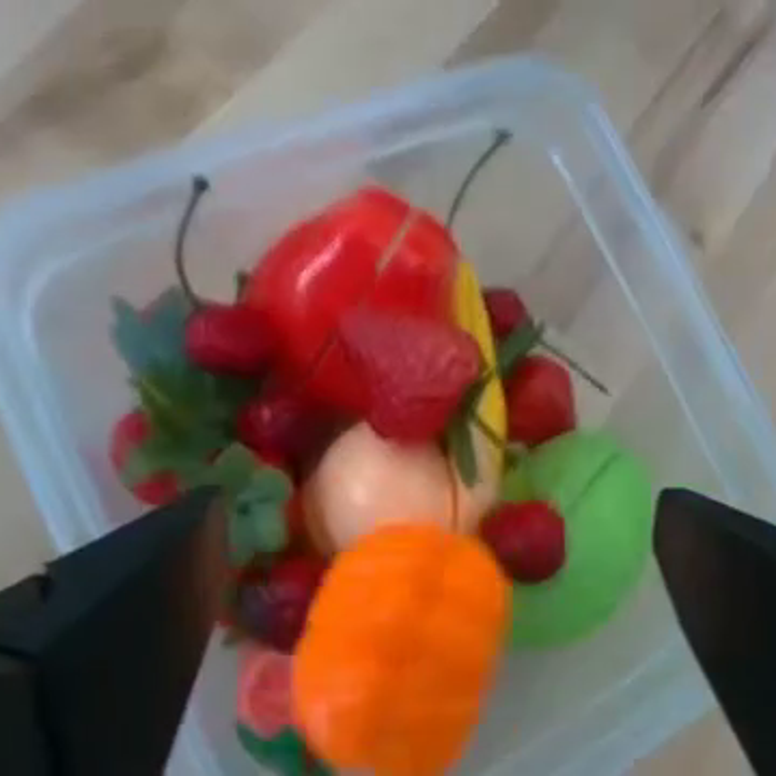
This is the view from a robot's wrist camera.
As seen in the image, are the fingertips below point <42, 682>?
no

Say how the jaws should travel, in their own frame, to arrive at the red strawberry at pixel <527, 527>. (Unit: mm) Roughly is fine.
right: 26 mm, down: 36 mm and forward: 57 mm

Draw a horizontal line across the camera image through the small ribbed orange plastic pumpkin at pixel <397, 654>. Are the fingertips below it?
no

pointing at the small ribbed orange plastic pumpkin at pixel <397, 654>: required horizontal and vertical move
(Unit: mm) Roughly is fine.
left: 7 mm and down: 44 mm

